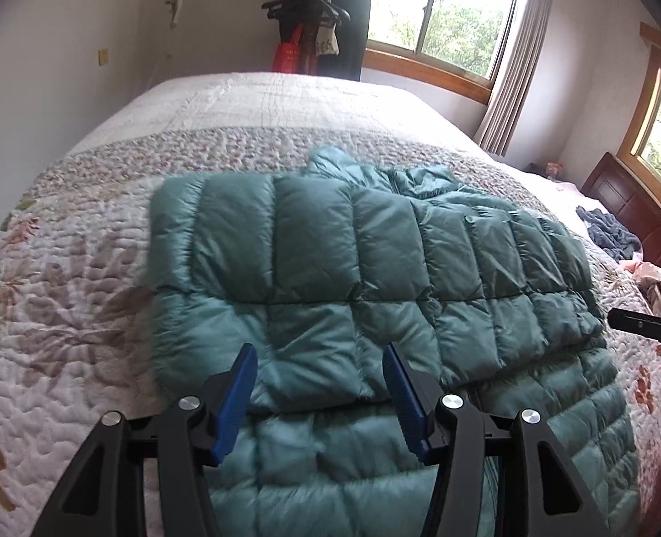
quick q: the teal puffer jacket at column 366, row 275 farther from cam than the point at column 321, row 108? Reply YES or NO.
NO.
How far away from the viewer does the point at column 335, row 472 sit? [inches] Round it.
5 inches.
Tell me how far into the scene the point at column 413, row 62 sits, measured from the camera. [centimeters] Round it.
144 centimeters.
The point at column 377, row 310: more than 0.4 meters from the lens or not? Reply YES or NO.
NO.
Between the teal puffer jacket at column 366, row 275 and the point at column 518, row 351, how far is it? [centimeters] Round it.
13 centimeters.
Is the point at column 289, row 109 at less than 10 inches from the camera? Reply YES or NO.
NO.
